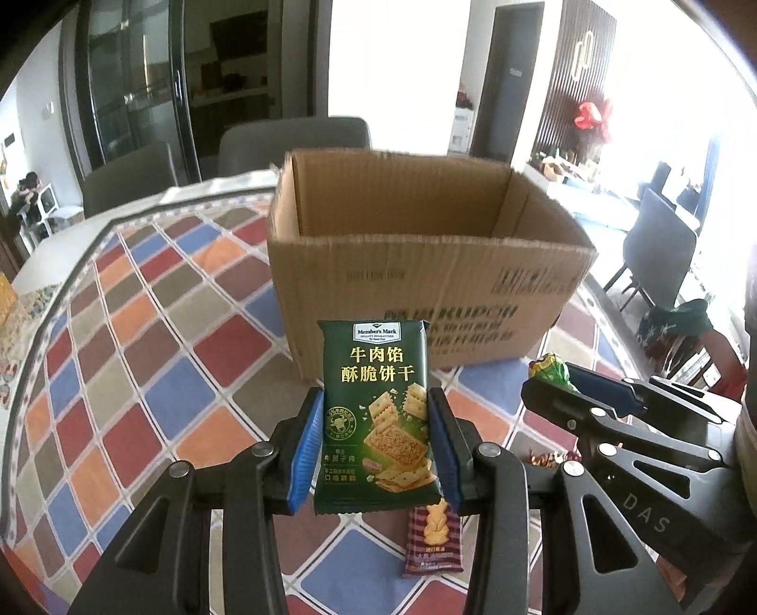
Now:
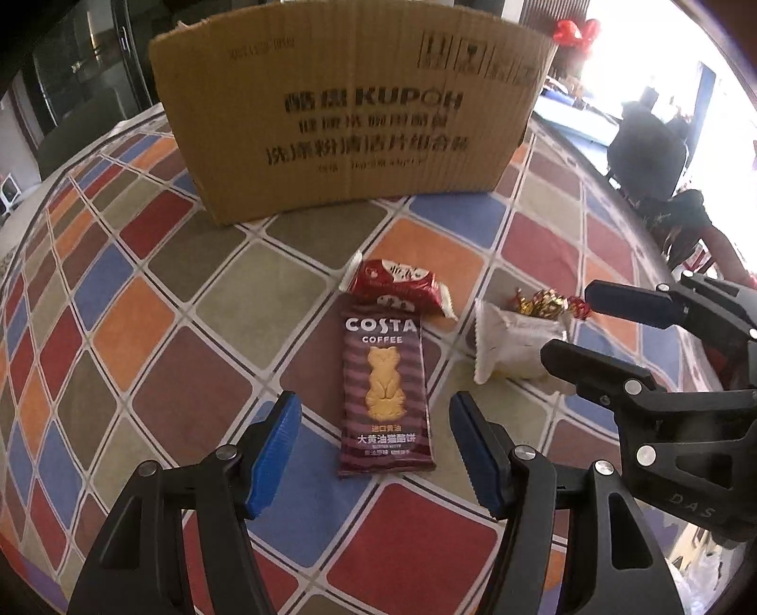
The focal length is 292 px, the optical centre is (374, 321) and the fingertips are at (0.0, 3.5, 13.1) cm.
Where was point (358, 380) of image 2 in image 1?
[419, 520]
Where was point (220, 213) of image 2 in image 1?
[306, 369]
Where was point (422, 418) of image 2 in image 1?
[458, 543]
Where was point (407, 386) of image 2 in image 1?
[450, 523]
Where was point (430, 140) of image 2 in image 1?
[485, 336]
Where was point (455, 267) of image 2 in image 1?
[488, 431]
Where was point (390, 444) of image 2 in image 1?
[437, 559]
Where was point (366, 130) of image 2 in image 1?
[440, 334]
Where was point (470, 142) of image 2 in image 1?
[514, 334]
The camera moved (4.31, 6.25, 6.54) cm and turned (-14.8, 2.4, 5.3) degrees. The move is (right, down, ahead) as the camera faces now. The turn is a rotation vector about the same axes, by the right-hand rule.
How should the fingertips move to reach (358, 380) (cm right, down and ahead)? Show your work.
Same point in image 1: (419, 520)
Lens distortion: too large to triangulate
Depth by eye: about 14.0 cm
Right of the camera = (x - centre x) * depth / focal length = (358 - 374) * 14.0 / 292 = -0.8 cm
Down from the camera = (y - centre y) * depth / focal length = (380 - 321) * 14.0 / 292 = 2.8 cm
Offset = (right, down, depth) - fingertips = (-0.8, 2.8, 14.0) - (0.0, 3.5, 13.1) = (-0.8, -0.7, 0.9) cm
Is that point where the fingertips would close? maybe
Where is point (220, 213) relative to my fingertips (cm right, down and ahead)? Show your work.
Same point in image 1: (306, 369)
Lens distortion: too large to triangulate
Depth by eye: about 17.4 cm
Right of the camera: about -10.9 cm
Down from the camera: about -7.6 cm
Offset = (right, down, depth) - fingertips = (-10.9, -7.6, 17.4) - (0.0, 3.5, 13.1) = (-10.9, -11.1, 4.3) cm
Is that point where the fingertips would close? no
